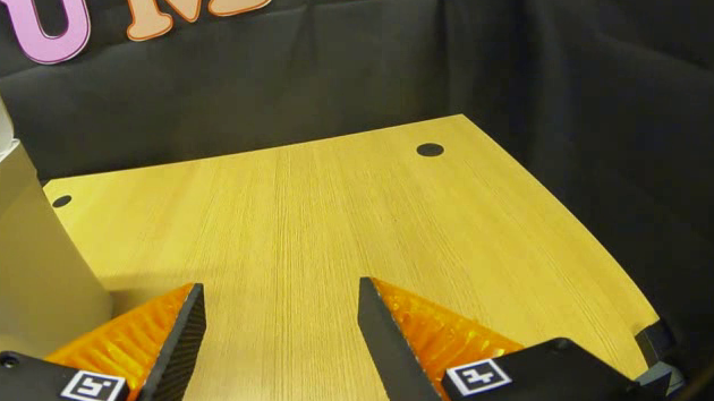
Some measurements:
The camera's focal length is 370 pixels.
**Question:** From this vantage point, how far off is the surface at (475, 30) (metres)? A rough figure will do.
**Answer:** 1.02m

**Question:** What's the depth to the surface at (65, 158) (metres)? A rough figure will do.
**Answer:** 0.95m

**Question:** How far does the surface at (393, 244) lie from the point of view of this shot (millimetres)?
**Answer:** 646mm

